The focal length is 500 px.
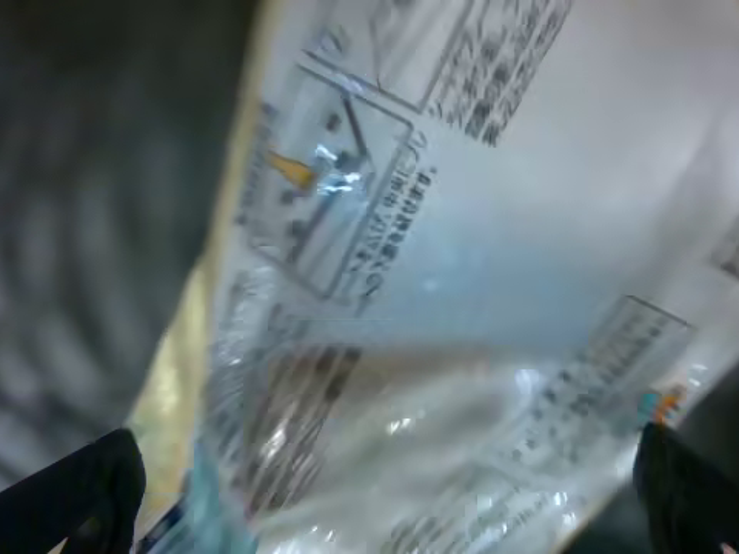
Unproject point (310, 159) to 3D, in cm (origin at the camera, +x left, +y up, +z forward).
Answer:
(0.9, 1.8, 7.8)

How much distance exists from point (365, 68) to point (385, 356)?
0.147 feet

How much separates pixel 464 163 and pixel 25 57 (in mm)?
114

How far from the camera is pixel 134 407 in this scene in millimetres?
146

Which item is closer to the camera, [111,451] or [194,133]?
[111,451]

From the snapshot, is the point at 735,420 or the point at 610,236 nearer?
the point at 610,236

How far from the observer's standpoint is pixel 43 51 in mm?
122

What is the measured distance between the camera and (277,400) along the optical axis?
0.291 feet

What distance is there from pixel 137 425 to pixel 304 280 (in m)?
0.093

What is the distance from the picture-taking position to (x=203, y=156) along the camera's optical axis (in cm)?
12.7

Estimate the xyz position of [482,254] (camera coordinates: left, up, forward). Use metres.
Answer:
(-0.018, 0.004, 0.078)

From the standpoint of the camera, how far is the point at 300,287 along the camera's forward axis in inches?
3.28

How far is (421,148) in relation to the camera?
0.244 ft

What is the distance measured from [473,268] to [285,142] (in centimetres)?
3.5

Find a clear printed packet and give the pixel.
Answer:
(516, 277)

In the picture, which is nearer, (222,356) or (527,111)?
(527,111)

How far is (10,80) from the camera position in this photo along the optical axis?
12.4cm

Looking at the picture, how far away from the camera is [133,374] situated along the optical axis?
143 mm
